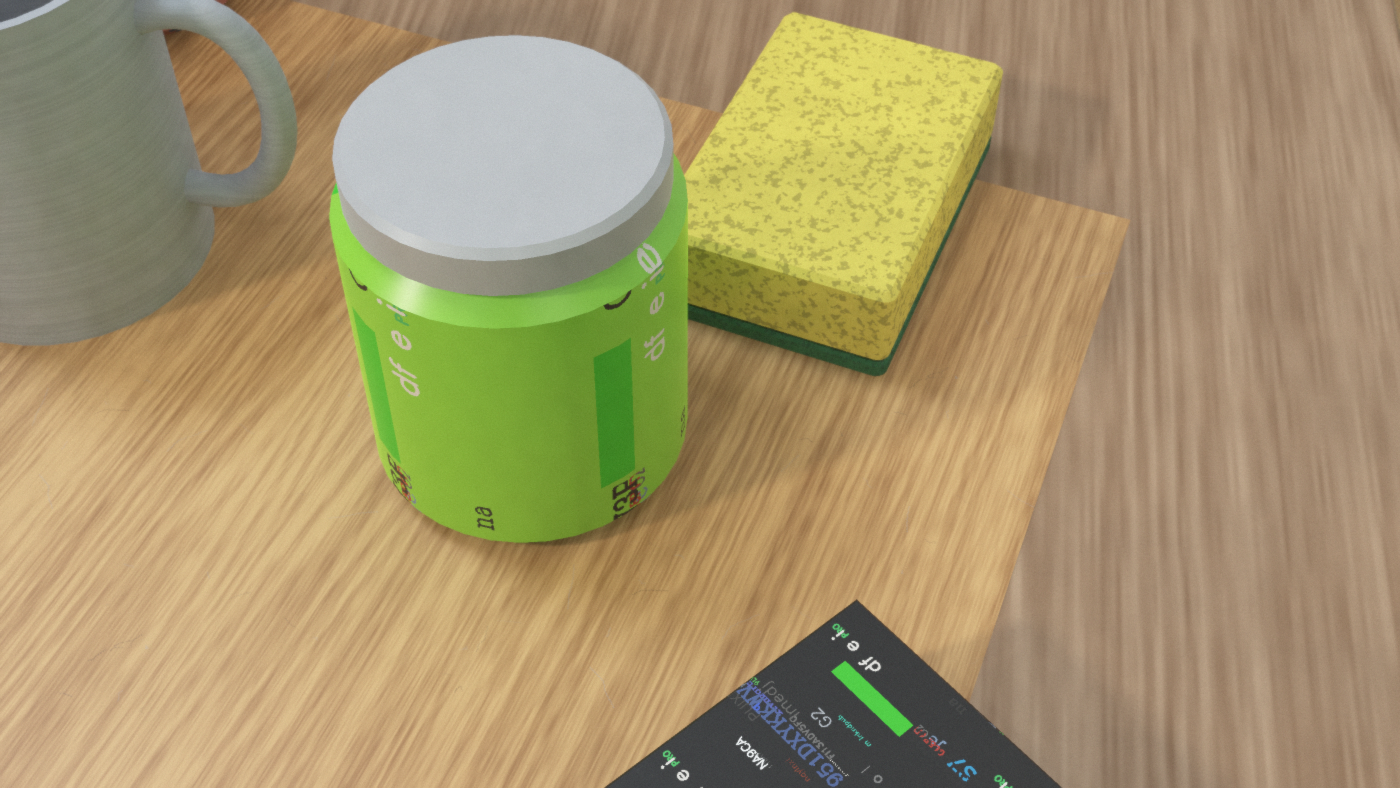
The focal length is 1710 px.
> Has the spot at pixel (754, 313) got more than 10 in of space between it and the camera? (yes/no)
yes
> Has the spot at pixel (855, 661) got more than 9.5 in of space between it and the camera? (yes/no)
yes
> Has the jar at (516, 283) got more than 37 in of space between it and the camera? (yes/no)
no
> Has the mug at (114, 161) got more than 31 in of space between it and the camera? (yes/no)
no
